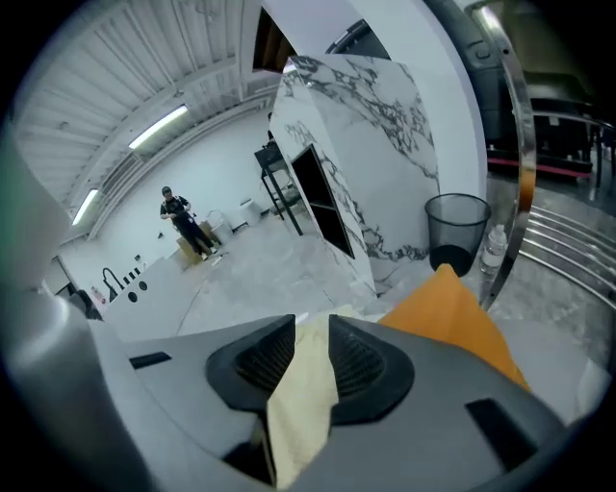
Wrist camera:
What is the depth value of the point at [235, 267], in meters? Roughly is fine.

Approximately 1.5 m.

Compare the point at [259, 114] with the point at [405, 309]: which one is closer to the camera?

The point at [405, 309].

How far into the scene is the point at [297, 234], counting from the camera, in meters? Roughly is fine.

Approximately 1.5 m.

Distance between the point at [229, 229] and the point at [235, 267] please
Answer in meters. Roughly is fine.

Approximately 2.1 m.

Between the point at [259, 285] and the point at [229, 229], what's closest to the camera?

The point at [259, 285].

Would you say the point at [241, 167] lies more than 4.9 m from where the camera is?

No.

